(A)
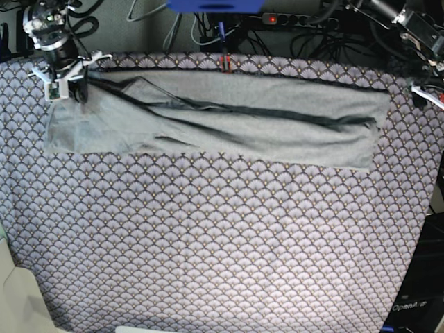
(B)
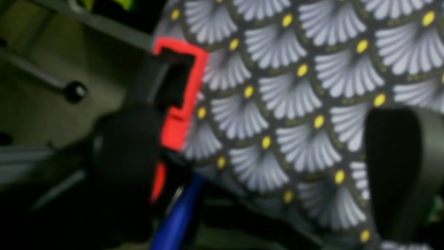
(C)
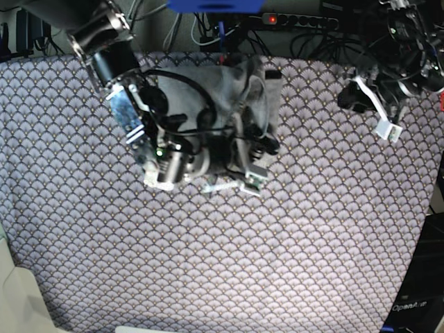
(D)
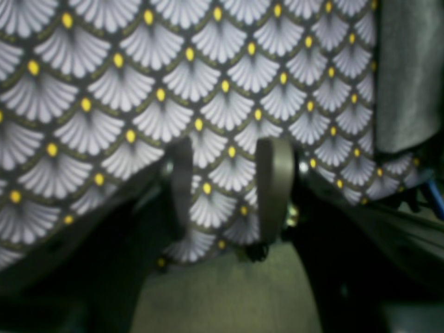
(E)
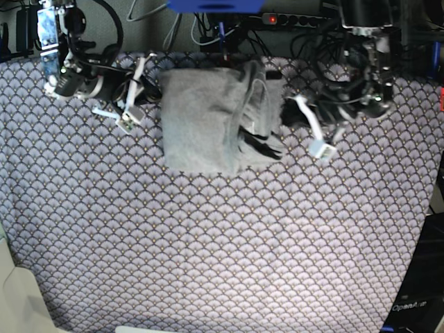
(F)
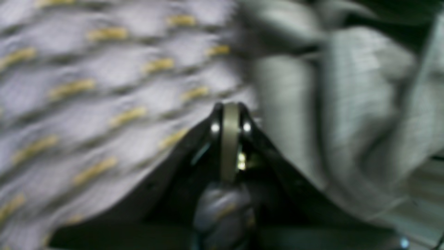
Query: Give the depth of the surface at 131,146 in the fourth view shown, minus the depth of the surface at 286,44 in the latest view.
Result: 3.2 cm
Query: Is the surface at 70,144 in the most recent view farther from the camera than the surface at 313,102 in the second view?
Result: no
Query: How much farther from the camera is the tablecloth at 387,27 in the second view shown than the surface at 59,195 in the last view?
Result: 5.6 cm
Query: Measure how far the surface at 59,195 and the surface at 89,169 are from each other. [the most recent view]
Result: 1.7 cm
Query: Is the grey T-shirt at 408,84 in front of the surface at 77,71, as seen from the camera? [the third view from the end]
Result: no
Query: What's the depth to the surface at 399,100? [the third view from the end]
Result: 16.7 cm
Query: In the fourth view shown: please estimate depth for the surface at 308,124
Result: 17.0 cm
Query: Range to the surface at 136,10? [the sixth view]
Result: 9.7 cm
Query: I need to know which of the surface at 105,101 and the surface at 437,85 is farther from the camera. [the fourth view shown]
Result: the surface at 437,85
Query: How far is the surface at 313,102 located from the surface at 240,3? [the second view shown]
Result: 6.7 cm
